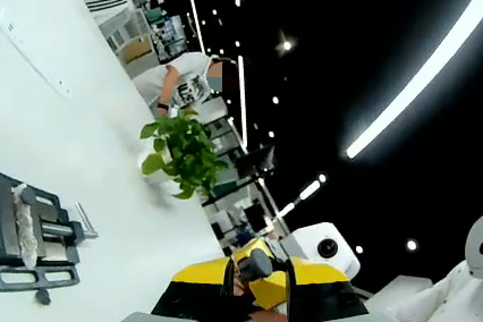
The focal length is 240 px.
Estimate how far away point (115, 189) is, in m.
0.512
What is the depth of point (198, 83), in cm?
168.3
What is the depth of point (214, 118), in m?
5.509
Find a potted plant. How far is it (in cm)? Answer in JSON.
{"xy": [183, 154], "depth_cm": 78.1}
